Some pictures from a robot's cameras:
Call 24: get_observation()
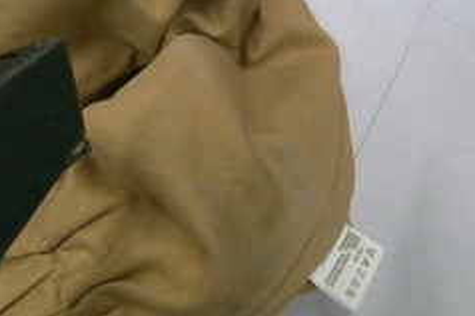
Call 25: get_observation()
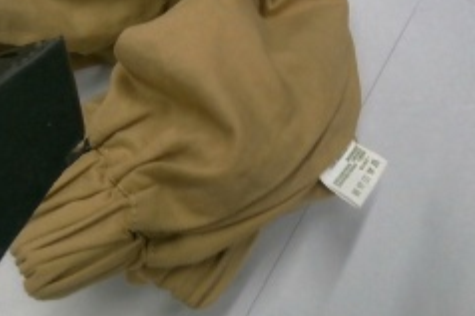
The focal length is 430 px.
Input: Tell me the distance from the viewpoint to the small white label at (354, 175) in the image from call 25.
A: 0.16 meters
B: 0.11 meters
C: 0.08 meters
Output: A
